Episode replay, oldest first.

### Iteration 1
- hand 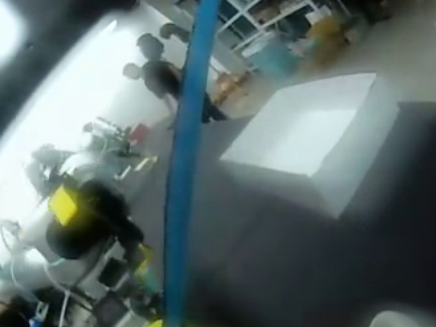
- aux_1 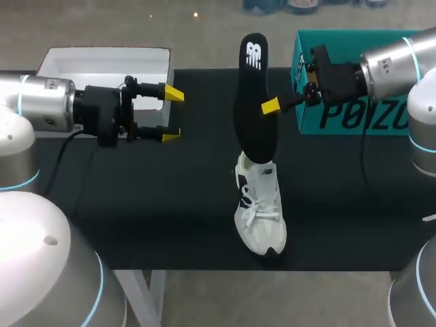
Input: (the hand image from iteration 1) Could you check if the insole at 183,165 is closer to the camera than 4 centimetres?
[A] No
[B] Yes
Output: A

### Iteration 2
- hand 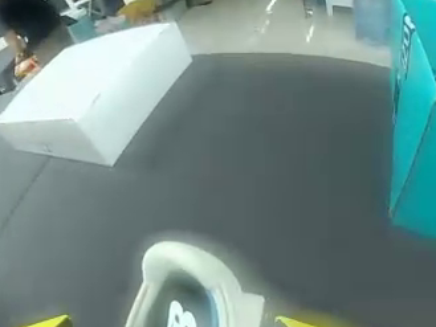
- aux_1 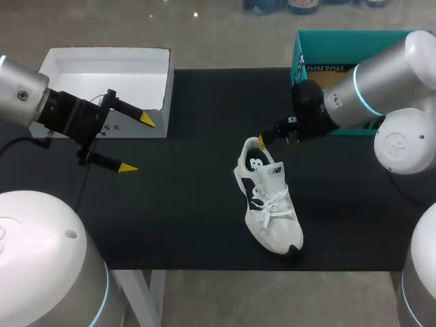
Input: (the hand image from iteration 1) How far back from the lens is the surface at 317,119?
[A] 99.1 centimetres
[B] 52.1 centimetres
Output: B
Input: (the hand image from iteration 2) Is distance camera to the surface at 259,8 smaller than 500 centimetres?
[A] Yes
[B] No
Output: A
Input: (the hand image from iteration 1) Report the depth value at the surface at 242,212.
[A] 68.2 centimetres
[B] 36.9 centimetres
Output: A
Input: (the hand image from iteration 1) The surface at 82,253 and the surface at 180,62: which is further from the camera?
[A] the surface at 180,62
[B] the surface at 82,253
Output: A
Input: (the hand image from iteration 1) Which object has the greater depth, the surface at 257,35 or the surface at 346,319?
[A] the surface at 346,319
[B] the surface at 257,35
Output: B
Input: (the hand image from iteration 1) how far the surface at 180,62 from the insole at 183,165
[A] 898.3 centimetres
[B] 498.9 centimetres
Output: B
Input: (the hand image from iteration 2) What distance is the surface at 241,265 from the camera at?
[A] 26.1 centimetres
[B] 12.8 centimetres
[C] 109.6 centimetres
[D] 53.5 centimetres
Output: A
